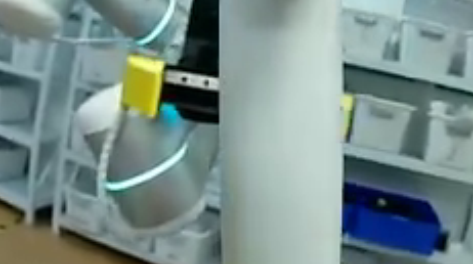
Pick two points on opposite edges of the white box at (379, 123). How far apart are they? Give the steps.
True span ≈ 22.9 cm
Endpoints: (374, 149), (385, 101)
Apparent span = sqrt((385 - 374)^2 + (149 - 101)^2) = 49 px
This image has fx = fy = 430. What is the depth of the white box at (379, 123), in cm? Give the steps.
Depth = focal length * true span / apparent span = 430 * 22.9 / 49 = 201.0 cm
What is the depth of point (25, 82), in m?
2.791
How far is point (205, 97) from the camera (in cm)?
28.6
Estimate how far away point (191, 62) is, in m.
0.288
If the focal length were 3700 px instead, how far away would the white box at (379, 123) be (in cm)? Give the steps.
Depth = focal length * true span / apparent span = 3700 * 22.9 / 49 = 1729.2 cm
